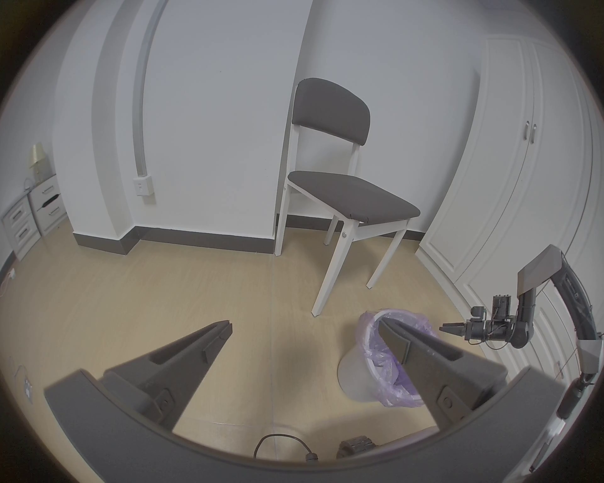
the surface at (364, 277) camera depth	813 mm
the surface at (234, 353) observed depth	422 mm
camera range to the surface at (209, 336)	73 mm
